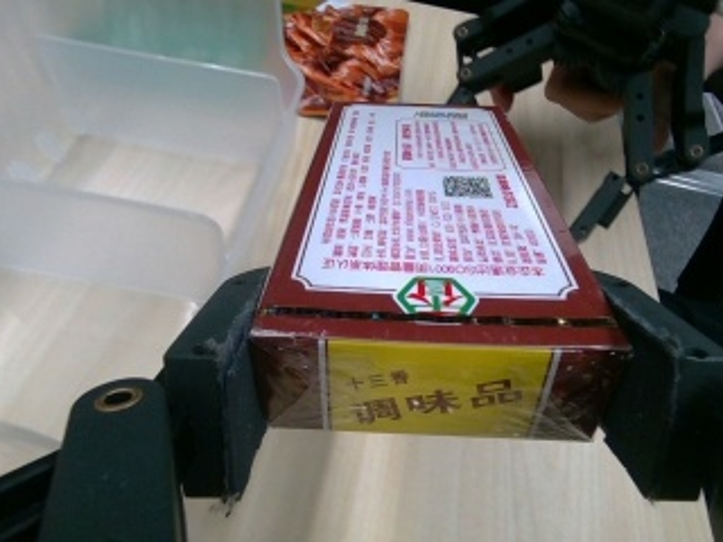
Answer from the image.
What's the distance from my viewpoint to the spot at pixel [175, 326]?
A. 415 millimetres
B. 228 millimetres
B
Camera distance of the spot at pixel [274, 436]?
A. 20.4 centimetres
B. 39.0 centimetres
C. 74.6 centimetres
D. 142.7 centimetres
A
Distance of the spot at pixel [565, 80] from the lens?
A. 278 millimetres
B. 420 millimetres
A
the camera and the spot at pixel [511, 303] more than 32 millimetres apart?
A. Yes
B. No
A
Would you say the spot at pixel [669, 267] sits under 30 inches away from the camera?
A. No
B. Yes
A
